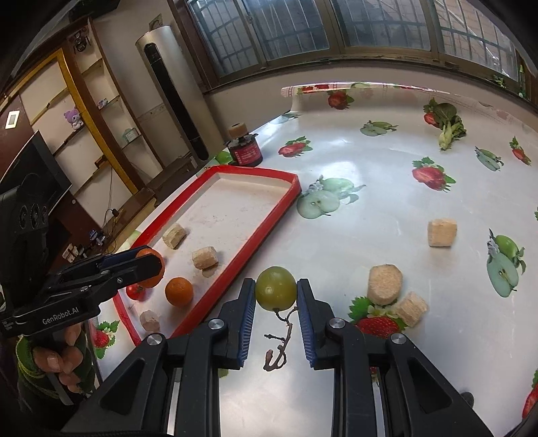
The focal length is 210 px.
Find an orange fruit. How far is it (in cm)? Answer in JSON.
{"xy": [178, 290], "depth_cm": 20.8}
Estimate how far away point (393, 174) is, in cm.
26.6
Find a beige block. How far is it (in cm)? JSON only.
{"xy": [441, 229], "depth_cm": 15.8}
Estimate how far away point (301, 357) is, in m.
0.155
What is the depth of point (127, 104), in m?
1.233
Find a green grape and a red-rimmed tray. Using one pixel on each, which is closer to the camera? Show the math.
Green grape: pixel (275, 284), depth: about 11.4 cm
Red-rimmed tray: pixel (232, 207), depth: about 32.1 cm
Depths: 11.4 < 32.1
Closer: green grape
